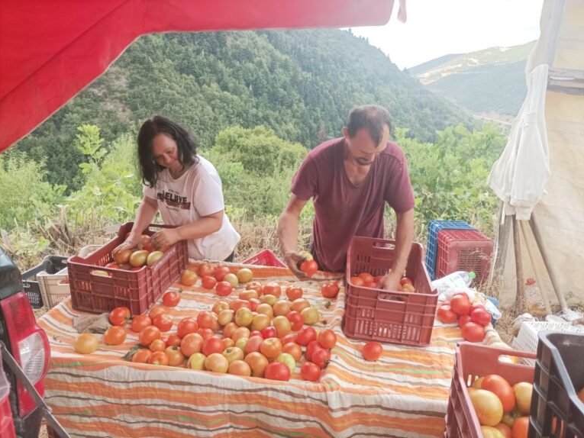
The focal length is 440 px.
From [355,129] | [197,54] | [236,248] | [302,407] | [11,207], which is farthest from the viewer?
[197,54]

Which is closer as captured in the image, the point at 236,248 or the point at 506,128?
the point at 236,248

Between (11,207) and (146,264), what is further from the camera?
(11,207)

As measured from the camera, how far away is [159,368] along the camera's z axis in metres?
2.09

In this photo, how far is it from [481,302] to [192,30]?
2358mm

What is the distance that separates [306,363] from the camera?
2.17m

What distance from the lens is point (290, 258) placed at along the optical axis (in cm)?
288

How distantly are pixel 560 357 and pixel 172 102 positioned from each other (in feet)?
46.2

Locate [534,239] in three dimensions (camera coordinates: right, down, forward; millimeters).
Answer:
(2462, 213, 4459)

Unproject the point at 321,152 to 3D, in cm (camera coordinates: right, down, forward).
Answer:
(20, -45, 299)

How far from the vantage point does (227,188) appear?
1074 cm

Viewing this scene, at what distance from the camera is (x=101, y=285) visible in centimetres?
261

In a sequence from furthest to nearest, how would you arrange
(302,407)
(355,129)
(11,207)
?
(11,207), (355,129), (302,407)

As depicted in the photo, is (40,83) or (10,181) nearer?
(40,83)

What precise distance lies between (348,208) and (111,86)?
42.2 ft

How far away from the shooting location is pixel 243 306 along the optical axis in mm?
2635

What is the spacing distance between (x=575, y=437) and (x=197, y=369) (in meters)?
1.61

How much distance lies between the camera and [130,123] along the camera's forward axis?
1313 centimetres

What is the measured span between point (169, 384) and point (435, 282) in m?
1.95

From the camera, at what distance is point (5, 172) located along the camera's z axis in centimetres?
1005

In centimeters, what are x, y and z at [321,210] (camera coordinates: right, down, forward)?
(21, -6, 316)

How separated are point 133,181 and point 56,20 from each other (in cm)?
612

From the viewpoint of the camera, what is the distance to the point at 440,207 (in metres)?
6.72
